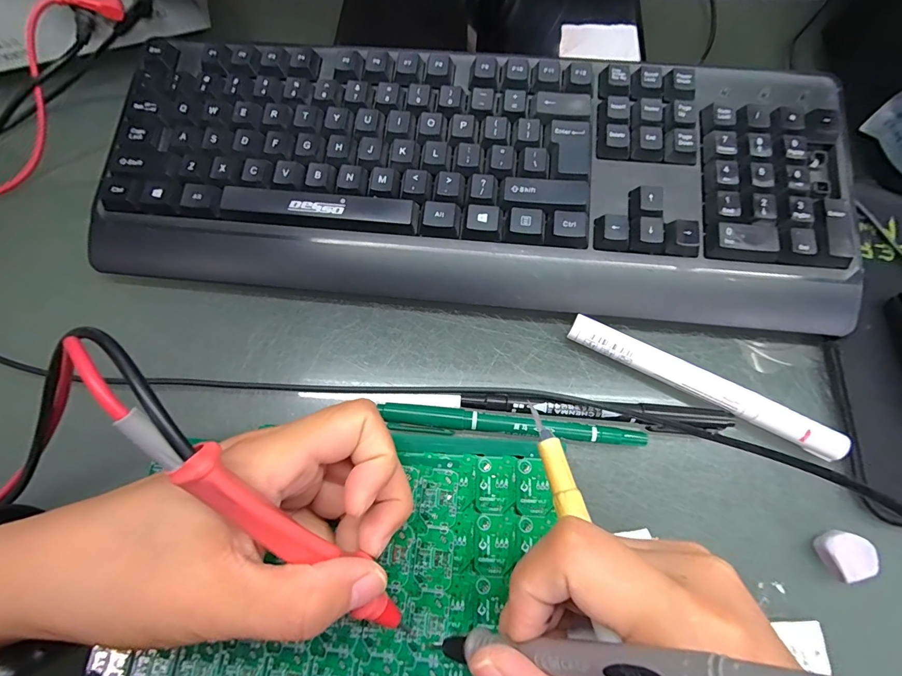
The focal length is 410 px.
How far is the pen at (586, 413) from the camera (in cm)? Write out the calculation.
Edge pixels: (461, 398), (734, 422)
True size parallel to the image plane ~ 14.5 cm
Size in pixels = sqrt((734 - 461)**2 + (422 - 398)**2) = 274 px
Distance = focal length * true size / size in pixels = 410 * 14.5 / 274 = 21.7 cm
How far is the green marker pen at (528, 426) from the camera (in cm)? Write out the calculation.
Edge pixels: (380, 413), (646, 436)
True size parallel to the image plane ~ 14.2 cm
Size in pixels = sqrt((646 - 380)**2 + (436 - 413)**2) = 267 px
Distance = focal length * true size / size in pixels = 410 * 14.2 / 267 = 21.8 cm
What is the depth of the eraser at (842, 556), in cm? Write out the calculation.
Edge pixels: (814, 550), (877, 550)
True size parallel to the image plane ~ 3.0 cm
Size in pixels = 877 - 814 = 63 px
Distance = focal length * true size / size in pixels = 410 * 3.0 / 63 = 19.5 cm
